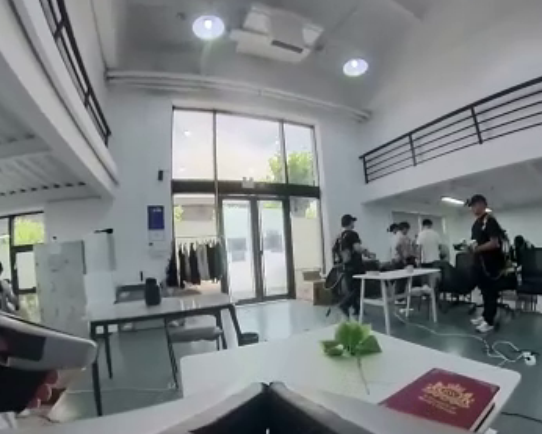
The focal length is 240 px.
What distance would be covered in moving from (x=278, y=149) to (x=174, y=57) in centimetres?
318.4

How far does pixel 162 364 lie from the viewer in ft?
7.22

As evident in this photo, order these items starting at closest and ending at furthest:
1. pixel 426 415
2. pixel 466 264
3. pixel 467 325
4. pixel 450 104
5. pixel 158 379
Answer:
pixel 426 415, pixel 158 379, pixel 467 325, pixel 466 264, pixel 450 104

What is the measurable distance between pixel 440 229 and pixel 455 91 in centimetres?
403.1

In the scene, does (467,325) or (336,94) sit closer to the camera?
(467,325)

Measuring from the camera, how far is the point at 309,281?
4.98m

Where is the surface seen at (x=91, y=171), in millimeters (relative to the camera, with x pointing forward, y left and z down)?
(2968, 2535, -745)

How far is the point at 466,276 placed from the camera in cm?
322.1

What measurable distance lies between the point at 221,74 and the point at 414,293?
562.8cm

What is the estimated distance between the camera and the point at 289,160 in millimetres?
5960

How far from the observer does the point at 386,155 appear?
582.8 cm

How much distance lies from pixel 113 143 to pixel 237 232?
314.7cm

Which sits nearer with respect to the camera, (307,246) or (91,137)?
(91,137)

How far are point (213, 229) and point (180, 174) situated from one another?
1.32 m

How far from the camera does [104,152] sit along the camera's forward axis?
10.526 feet

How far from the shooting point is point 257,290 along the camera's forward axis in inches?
199.72

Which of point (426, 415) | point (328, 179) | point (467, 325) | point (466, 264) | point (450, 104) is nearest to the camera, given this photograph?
point (426, 415)

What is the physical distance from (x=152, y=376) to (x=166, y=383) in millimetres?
247

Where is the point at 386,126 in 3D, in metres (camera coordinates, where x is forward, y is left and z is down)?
(5.824, -2.942, -2.440)

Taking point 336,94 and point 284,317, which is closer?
point 284,317

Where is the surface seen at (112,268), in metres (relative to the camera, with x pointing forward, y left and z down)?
(3.701, 2.851, 0.824)

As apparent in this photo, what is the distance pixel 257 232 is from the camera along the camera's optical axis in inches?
210.10

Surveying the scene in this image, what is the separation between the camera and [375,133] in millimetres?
6194
